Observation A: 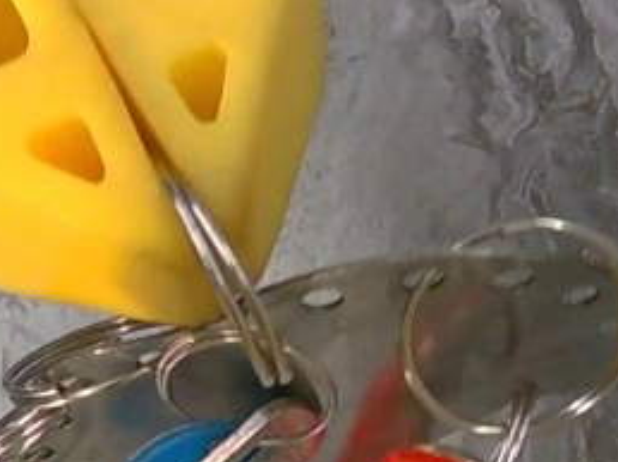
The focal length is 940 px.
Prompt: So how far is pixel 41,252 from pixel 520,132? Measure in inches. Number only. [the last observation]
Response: 12.3

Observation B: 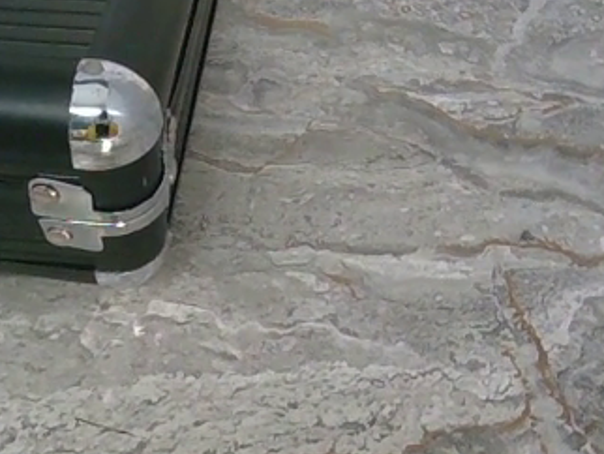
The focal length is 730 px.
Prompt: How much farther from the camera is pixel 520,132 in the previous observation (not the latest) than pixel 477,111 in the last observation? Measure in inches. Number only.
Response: 5.3

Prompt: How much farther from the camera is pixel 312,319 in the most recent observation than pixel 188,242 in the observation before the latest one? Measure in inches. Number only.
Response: 4.2

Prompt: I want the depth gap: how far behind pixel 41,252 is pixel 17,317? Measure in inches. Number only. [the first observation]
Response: 9.5

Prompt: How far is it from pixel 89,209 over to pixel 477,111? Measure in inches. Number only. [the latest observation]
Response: 5.3

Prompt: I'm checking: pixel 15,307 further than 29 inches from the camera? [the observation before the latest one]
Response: No

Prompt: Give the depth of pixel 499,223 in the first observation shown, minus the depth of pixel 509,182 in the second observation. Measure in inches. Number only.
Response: 5.1

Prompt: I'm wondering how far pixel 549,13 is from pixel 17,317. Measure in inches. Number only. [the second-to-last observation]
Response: 10.0

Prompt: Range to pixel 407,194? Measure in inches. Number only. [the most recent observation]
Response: 8.3

